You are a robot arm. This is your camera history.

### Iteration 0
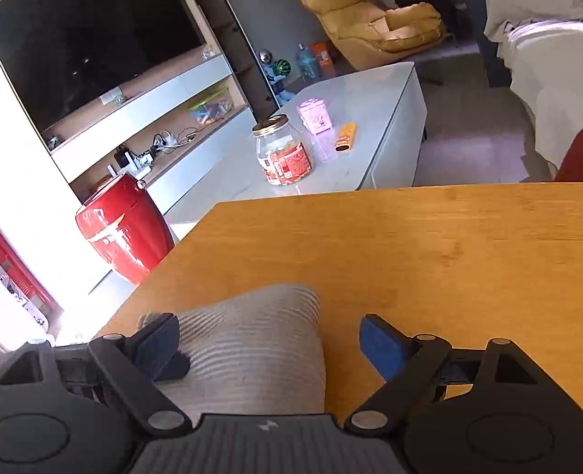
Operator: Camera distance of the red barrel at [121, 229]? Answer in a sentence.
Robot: The red barrel at [121, 229] has a depth from the camera of 93.9 centimeters.
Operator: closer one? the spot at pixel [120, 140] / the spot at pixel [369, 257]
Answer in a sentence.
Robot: In this photo, of the spot at pixel [120, 140] and the spot at pixel [369, 257], the one closer to the camera is the spot at pixel [369, 257].
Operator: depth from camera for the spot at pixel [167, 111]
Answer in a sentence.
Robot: Relative to the camera, the spot at pixel [167, 111] sits at a depth of 222.4 centimeters.
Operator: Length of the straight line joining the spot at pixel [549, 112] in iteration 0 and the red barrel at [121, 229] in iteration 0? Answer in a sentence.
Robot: Measured in 3D, the distance from the spot at pixel [549, 112] in iteration 0 to the red barrel at [121, 229] in iteration 0 is 124.5 centimeters.
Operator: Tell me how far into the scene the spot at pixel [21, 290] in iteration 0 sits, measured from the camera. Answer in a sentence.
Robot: Seen from the camera, the spot at pixel [21, 290] in iteration 0 lies at a depth of 153.8 centimeters.

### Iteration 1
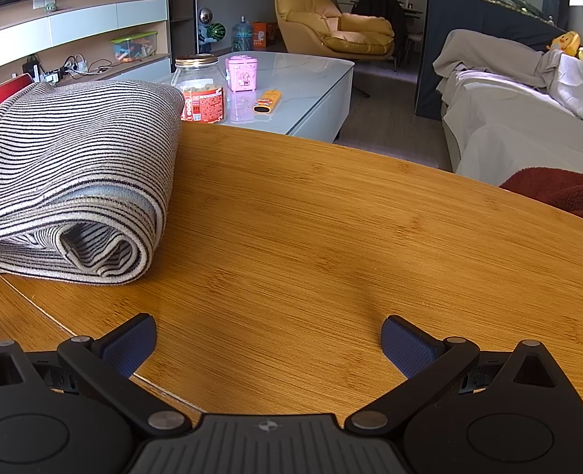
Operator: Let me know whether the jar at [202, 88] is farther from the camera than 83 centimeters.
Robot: No
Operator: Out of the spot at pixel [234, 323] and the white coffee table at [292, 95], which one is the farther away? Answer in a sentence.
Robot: Of the two, the spot at pixel [234, 323] and the white coffee table at [292, 95], the farther is the white coffee table at [292, 95].
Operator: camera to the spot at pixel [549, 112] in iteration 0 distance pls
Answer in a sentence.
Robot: The spot at pixel [549, 112] in iteration 0 has a depth from the camera of 66.4 centimeters.
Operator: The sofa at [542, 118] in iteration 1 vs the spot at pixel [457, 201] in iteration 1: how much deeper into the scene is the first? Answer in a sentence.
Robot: Subtracting the depth of the spot at pixel [457, 201] in iteration 1 from that of the sofa at [542, 118] in iteration 1 gives 59.8 centimeters.
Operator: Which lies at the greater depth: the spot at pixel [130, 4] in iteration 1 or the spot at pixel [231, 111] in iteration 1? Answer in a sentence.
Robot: Seen from the camera, of the spot at pixel [130, 4] in iteration 1 and the spot at pixel [231, 111] in iteration 1 the further one is the spot at pixel [130, 4] in iteration 1.
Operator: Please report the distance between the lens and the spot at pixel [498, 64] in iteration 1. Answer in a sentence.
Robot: As far as I can tell, the spot at pixel [498, 64] in iteration 1 is 147.8 centimeters from the camera.
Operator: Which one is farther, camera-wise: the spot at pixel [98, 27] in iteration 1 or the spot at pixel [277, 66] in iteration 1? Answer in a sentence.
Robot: Between the spot at pixel [98, 27] in iteration 1 and the spot at pixel [277, 66] in iteration 1, the more distant from the lens is the spot at pixel [98, 27] in iteration 1.
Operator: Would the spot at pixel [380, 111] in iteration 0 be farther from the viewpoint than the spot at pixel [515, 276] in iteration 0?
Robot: Yes
